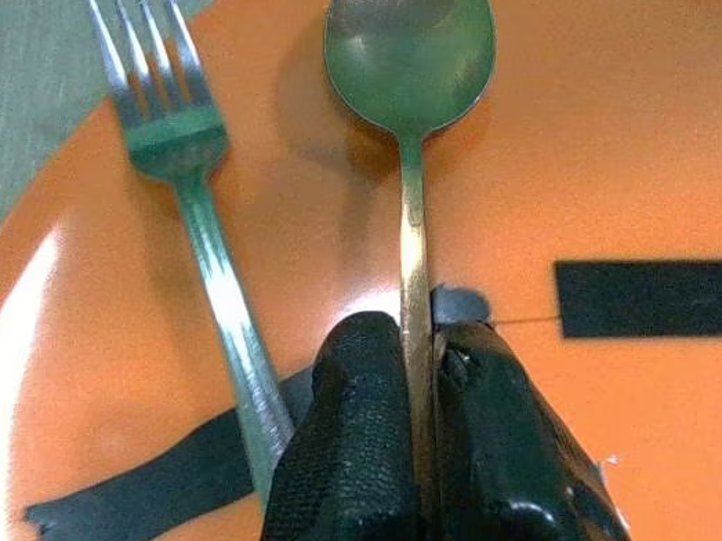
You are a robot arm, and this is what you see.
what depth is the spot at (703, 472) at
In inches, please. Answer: The depth is 3.8in.
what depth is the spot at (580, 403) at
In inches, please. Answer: The depth is 4.0in.
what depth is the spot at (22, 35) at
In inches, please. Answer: The depth is 8.0in.
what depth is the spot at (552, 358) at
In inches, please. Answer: The depth is 4.2in.
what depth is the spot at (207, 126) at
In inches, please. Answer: The depth is 4.9in.
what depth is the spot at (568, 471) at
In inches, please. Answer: The depth is 2.5in.
